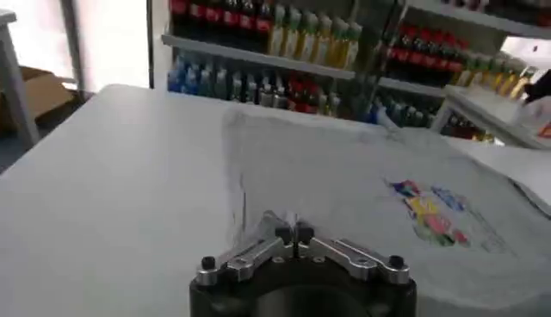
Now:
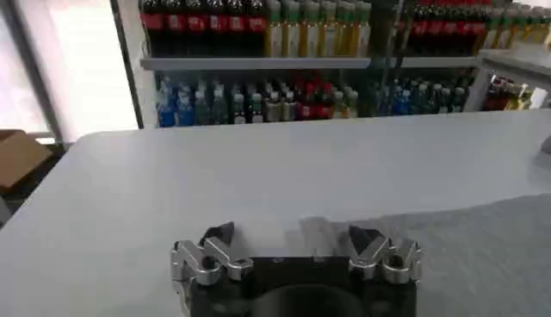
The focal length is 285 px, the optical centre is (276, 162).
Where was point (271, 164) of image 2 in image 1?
[215, 123]
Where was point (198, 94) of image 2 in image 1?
[204, 73]
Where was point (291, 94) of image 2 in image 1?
[282, 89]
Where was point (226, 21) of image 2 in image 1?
[237, 17]
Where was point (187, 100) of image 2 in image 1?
[194, 76]
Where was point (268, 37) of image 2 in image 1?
[270, 38]
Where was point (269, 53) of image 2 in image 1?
[269, 52]
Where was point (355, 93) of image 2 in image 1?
[338, 100]
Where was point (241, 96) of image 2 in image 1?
[239, 82]
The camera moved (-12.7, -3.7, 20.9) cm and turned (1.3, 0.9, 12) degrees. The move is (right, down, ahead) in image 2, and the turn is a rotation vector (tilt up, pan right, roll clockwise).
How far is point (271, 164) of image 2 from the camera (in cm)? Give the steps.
In image 1: (215, 123)
Lens distortion: small
Corrected for the turn = (215, 123) rotated by (-1.3, -0.9, -12) degrees = (204, 143)
Shift in x = 204 - 271 = -67 px
Pixels from centre = 204 - 276 = -72 px
Depth = (focal length * move right - pixels from centre * move ahead) / shift = (285 * (-12.7) - (-72) * 20.9) / (-67) = (-3619.5 - (-1504.8)) / (-67) = -2114.7 / (-67) = 31.6 cm
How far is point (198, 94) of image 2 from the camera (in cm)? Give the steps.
In image 1: (204, 73)
Lens distortion: small
Corrected for the turn = (204, 73) rotated by (-1.3, -0.9, -12) degrees = (183, 97)
Shift in x = 183 - 198 = -15 px
Pixels from centre = 183 - 276 = -93 px
Depth = (focal length * move right - pixels from centre * move ahead) / shift = (285 * (-12.7) - (-93) * 20.9) / (-15) = (-3619.5 - (-1943.7)) / (-15) = -1675.8 / (-15) = 111.7 cm
